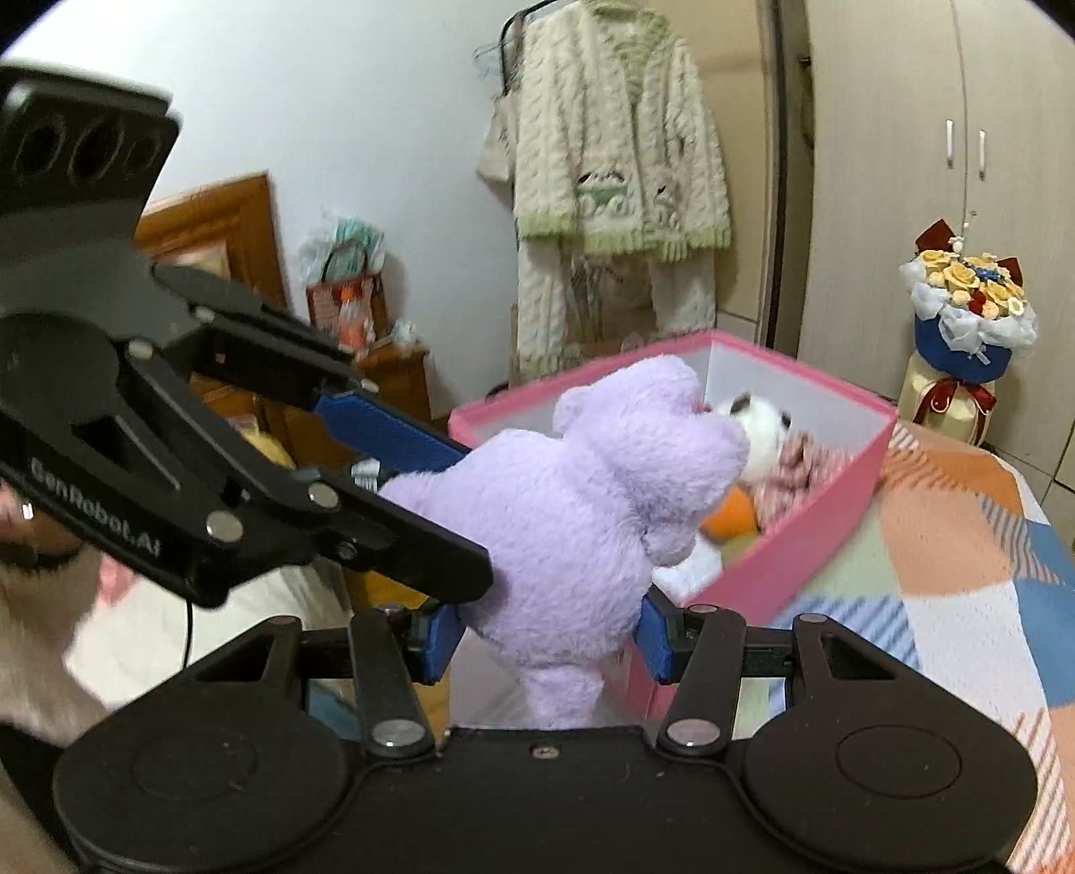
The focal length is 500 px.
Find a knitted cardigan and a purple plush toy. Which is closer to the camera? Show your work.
Knitted cardigan: at (621, 168), depth ≈ 93.9 cm
Purple plush toy: at (576, 517), depth ≈ 12.1 cm
Depths: 12.1 < 93.9
Answer: purple plush toy
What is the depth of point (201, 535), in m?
0.07
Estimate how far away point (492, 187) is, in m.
1.45
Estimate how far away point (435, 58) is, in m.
1.10
